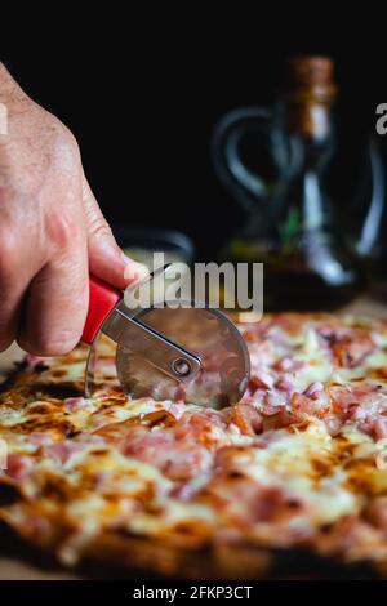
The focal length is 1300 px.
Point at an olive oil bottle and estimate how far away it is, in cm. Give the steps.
Pixel: (296, 199)
Edges: (293, 59), (298, 307)
Apparent size = √((298 - 293)² + (307 - 59)²) = 248 px
Actual size ≈ 16.6 cm
Depth = focal length × actual size / apparent size = 1300 × 16.6 / 248 = 87.0 cm
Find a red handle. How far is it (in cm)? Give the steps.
Pixel: (98, 307)
Edges: (88, 343), (106, 283)
Apparent size = √((106 - 88)² + (343 - 283)²) = 63 px
Actual size ≈ 3.1 cm
Depth = focal length × actual size / apparent size = 1300 × 3.1 / 63 = 64.0 cm
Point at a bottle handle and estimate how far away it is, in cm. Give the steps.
Pixel: (232, 156)
Edges: (239, 108), (241, 205)
Apparent size = √((241 - 239)² + (205 - 108)²) = 97 px
Actual size ≈ 7.1 cm
Depth = focal length × actual size / apparent size = 1300 × 7.1 / 97 = 95.2 cm
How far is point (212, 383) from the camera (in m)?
0.653
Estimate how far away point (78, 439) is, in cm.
61.0
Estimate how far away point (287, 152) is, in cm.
87.6
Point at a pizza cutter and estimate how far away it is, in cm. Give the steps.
Pixel: (167, 346)
Edges: (88, 312), (247, 381)
Apparent size = √((247 - 88)² + (381 - 312)²) = 173 px
Actual size ≈ 8.7 cm
Depth = focal length × actual size / apparent size = 1300 × 8.7 / 173 = 65.4 cm
